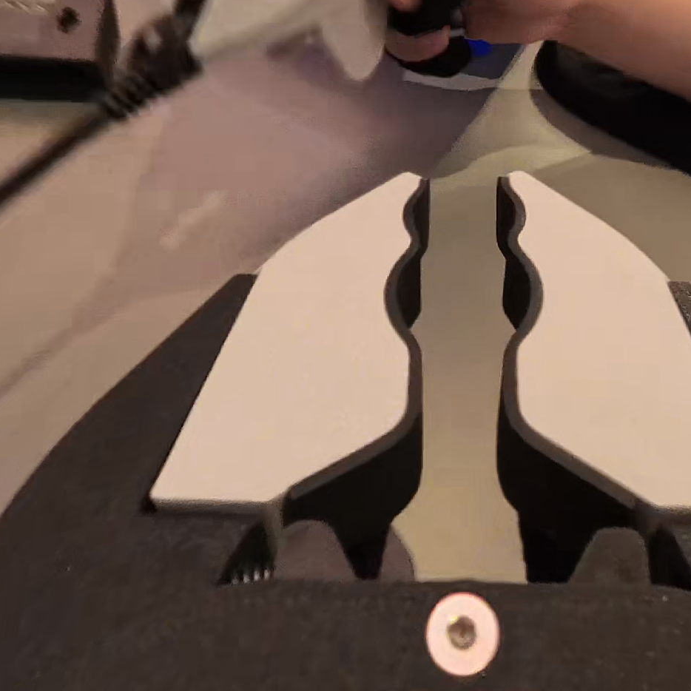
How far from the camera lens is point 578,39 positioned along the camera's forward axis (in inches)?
10.82

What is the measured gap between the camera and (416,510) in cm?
21.7

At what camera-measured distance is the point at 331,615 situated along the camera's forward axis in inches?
2.26

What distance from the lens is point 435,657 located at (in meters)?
0.06

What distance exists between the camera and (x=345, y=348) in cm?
8.6

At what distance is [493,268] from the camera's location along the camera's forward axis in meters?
0.26

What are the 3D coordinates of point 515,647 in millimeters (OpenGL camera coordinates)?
(15, -24, -53)

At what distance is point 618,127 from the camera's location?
30.7cm

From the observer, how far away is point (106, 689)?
57 millimetres

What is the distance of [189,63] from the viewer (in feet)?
0.51
